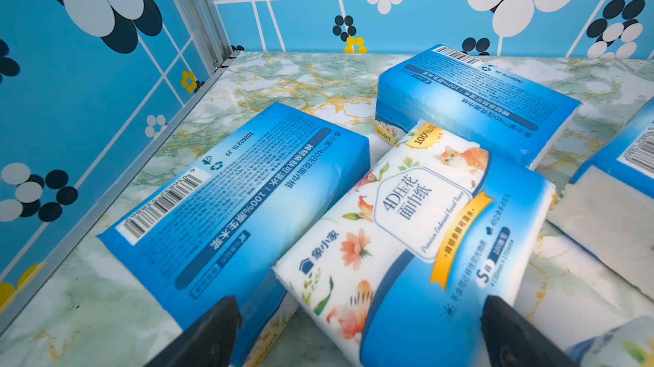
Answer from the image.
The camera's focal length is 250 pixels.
(1) The distance from the gripper fingertips to the floral pack near x=422, y=243 is what (inches)?
Solution: 1.6 in.
(2) Which way should I jog the tool to line it up with the pale blue pack near x=204, y=237, left or right?
Solution: Left.
(3) how far ahead of the gripper tips is the pale blue pack near x=204, y=237 along its axis
Use inches.
Solution: 1.3 in.
